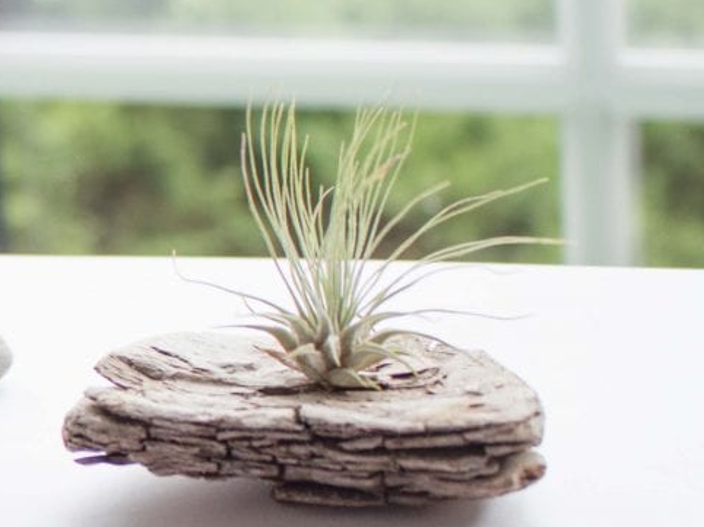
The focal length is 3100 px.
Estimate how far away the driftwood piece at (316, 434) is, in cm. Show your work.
Edges: (63, 418), (545, 425)
True span ≈ 11.8 cm
Span in the image = √((545 − 63)² + (425 − 418)²) = 482 px
Depth = focal length × true span / span in the image = 3100 × 11.8 / 482 = 75.9 cm
